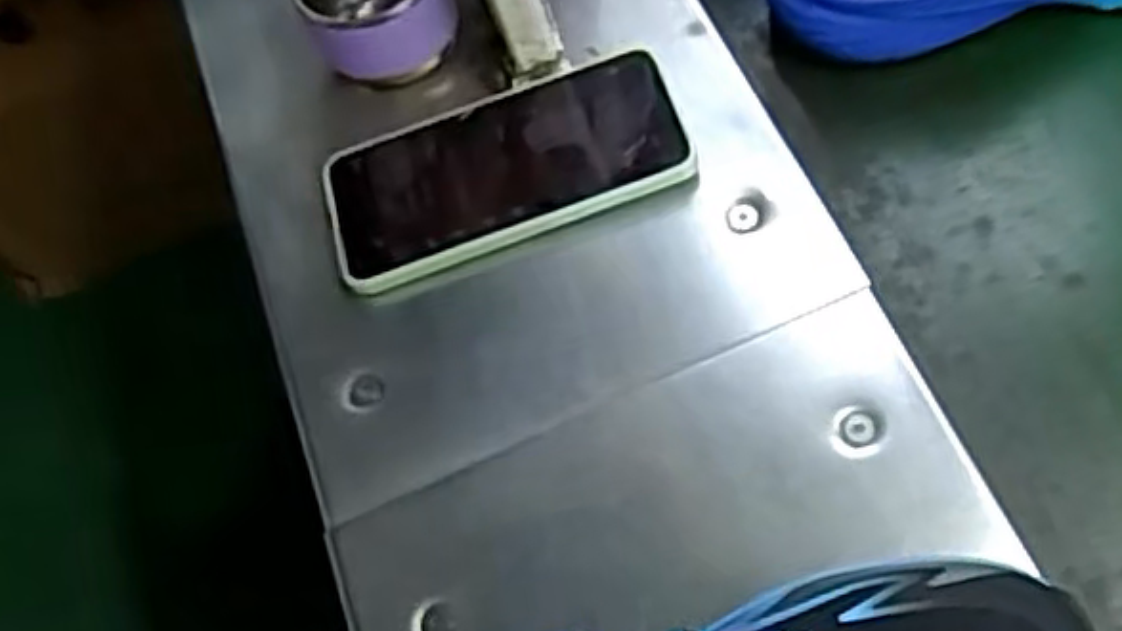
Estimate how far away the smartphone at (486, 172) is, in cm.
52.9
